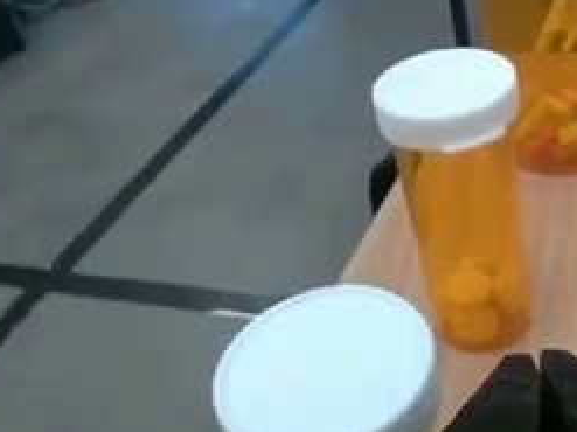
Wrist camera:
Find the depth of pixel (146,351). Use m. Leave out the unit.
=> 1.70
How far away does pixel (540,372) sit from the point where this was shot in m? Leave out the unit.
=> 0.09
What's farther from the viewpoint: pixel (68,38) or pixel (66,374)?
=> pixel (68,38)
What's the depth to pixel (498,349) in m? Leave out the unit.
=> 0.16
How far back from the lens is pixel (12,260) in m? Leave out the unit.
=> 2.13
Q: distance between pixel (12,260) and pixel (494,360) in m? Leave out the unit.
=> 2.10
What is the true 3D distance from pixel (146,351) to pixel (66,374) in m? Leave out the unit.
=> 0.17
